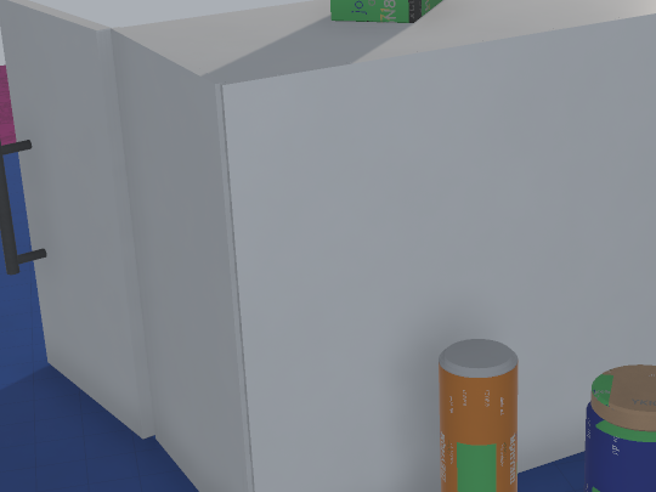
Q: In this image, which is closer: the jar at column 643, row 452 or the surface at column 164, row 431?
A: The jar at column 643, row 452.
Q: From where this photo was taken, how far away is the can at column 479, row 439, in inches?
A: 35.0 inches.
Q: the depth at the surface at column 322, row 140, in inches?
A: 33.1 inches.
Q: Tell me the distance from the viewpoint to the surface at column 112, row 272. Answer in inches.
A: 41.1 inches.
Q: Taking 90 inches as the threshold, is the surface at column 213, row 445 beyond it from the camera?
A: Nope.
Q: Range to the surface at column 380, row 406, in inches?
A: 36.5 inches.
